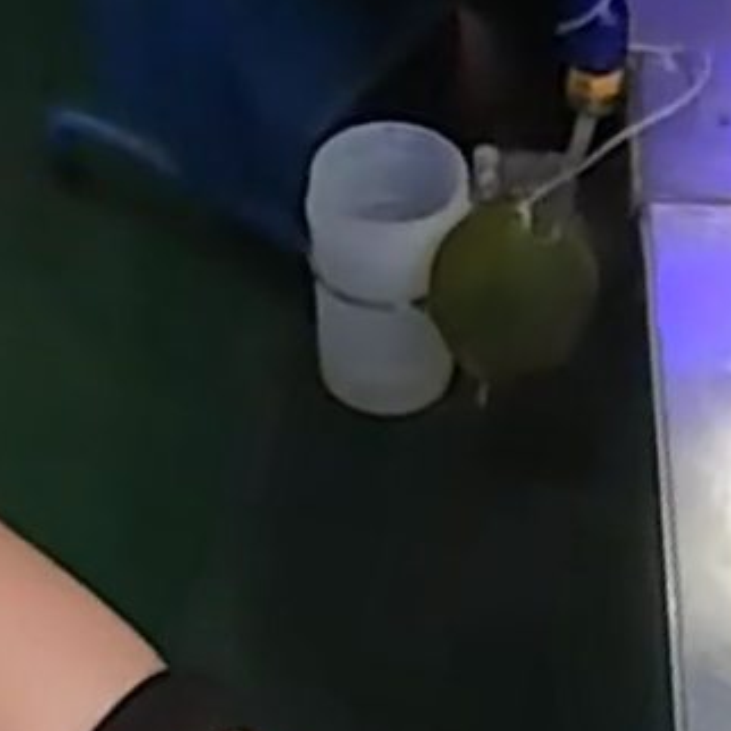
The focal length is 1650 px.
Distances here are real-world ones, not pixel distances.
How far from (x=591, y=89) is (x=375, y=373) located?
0.17 metres

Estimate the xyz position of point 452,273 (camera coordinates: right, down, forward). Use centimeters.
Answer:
(3.7, -3.9, 69.9)

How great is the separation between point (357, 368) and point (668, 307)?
0.20 metres

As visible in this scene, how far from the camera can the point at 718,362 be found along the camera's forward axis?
0.61 meters

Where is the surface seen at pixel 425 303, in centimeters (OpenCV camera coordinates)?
(2.6, -2.7, 72.9)

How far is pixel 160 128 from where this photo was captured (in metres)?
1.39

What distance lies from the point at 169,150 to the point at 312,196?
2.267 feet

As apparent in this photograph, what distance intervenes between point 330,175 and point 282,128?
1.911 ft

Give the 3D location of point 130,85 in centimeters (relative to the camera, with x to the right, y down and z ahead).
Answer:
(-19.7, -23.5, 138.6)

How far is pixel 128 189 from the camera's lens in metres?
1.49

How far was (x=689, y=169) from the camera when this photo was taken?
2.169 ft

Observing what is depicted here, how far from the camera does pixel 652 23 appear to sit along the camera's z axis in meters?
0.71

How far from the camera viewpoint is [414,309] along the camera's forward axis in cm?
73.5

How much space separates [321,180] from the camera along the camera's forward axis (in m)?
0.73

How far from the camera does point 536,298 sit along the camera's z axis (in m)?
0.70
